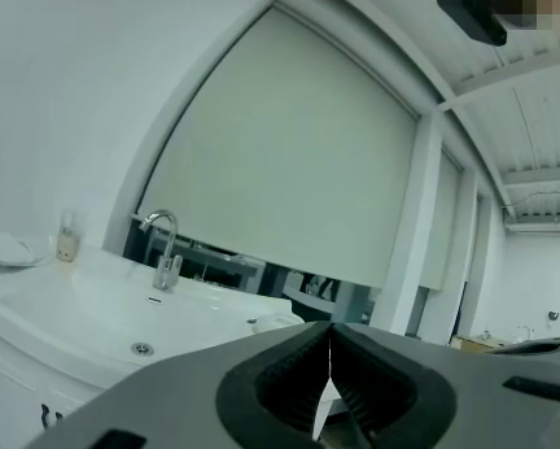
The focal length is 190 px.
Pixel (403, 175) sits 1.33 metres from the camera.
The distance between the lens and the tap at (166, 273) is 0.60 metres.
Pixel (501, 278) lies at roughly 2.02 metres from the camera.
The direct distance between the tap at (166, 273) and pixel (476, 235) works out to 3.31 metres.
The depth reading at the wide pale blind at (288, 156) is 1.03 metres.
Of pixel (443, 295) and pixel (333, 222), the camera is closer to pixel (333, 222).
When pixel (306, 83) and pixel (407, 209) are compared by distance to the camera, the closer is pixel (306, 83).
